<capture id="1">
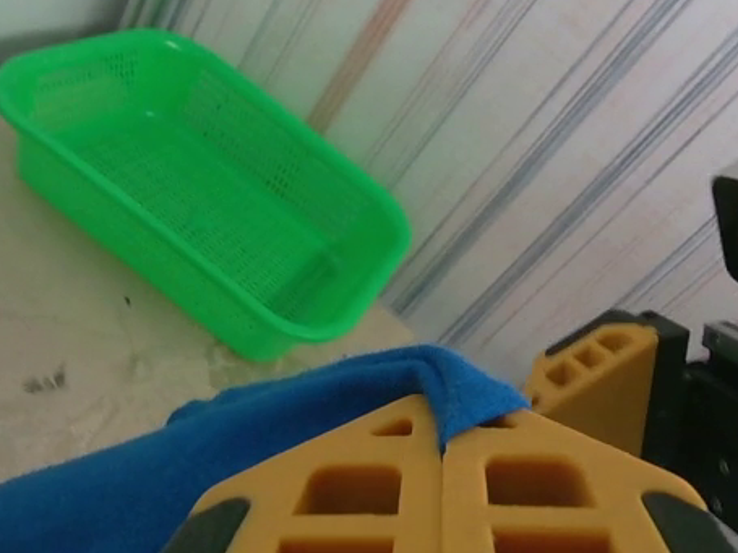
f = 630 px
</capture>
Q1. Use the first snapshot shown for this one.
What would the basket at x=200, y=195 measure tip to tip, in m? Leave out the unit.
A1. 0.377

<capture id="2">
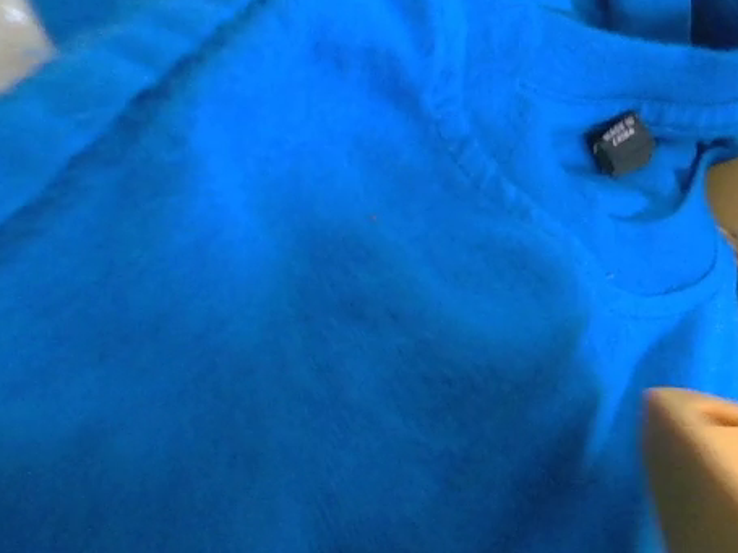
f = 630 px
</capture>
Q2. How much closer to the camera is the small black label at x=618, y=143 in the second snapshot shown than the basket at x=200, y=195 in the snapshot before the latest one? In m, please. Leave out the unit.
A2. 0.539

